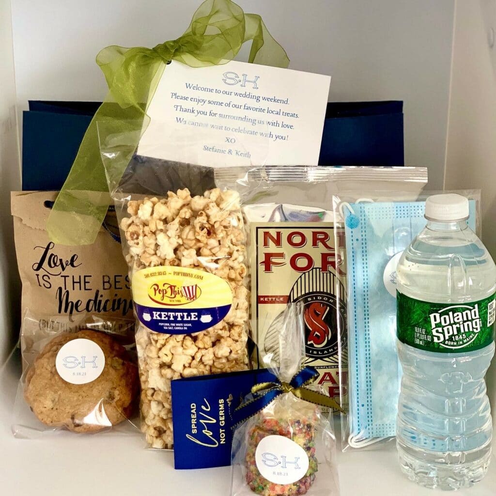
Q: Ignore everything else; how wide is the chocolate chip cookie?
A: About 8.4 centimetres, judging by the image.
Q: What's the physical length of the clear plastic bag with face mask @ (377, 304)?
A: Around 18.5 centimetres, longest side.
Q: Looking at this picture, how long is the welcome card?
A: It's about 13.2 centimetres long.
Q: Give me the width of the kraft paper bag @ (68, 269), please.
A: That'd be about 13.7 centimetres.
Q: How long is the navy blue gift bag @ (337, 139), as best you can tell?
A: Around 29.7 centimetres long.
